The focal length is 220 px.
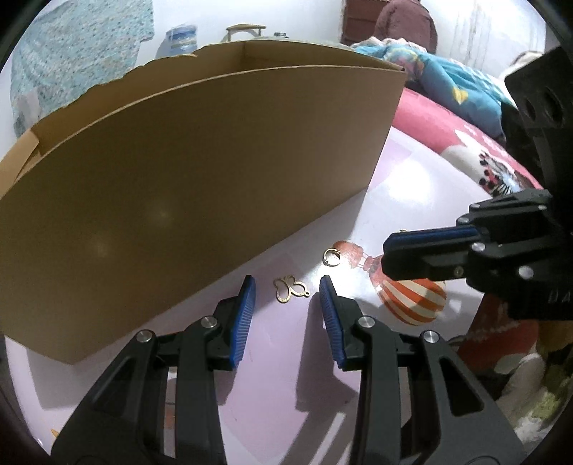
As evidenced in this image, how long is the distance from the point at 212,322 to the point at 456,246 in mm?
110

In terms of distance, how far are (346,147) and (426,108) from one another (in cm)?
36.1

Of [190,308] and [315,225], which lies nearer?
[190,308]

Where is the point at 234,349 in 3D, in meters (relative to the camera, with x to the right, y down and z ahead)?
(-0.019, 0.043, 0.068)

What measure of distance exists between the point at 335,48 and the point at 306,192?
0.433 feet

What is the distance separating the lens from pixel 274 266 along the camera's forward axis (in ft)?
0.464

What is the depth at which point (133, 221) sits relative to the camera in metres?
0.063

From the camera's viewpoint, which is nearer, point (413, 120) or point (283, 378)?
point (283, 378)

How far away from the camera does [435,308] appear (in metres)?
0.123

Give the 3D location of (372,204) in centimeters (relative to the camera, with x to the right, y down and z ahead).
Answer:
(7.4, -2.0, 18.3)

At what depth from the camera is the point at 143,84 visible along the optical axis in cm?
16.9

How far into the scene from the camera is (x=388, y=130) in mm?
148

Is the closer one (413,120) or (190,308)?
(190,308)

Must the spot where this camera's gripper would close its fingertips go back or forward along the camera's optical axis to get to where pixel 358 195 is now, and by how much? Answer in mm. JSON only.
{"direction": "forward", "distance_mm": 59}

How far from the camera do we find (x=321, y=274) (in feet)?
0.458

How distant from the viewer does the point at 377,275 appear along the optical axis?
14.0 cm

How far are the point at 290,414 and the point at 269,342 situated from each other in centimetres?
4.4

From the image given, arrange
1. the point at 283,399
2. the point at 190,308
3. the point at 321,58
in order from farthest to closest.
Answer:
the point at 321,58 → the point at 190,308 → the point at 283,399

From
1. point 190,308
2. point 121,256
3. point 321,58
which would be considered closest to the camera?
point 121,256

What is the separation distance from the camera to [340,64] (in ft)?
0.469

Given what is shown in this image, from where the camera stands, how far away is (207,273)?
0.390ft

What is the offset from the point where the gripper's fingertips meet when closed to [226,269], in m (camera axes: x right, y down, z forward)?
(-0.037, -0.009, 0.000)

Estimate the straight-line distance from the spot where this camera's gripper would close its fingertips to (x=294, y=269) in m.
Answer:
0.013

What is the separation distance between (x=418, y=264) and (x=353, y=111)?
8.4 cm

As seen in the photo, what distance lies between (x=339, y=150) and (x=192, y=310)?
0.129 meters

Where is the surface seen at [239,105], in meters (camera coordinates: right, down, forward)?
(-0.016, -0.039, 0.062)

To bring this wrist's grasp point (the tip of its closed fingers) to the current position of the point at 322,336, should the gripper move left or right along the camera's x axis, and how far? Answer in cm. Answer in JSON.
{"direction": "right", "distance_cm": 2.0}
